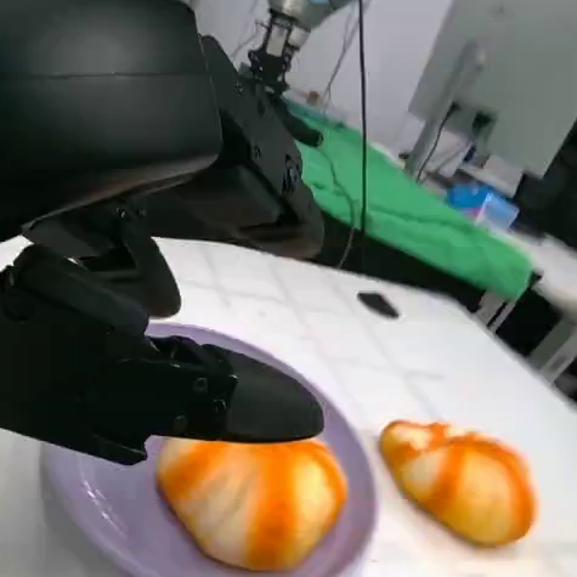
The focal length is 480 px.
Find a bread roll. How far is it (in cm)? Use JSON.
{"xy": [256, 504], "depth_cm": 22.2}
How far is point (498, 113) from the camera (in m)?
1.021
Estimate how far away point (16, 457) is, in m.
0.247
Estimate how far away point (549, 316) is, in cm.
90.2
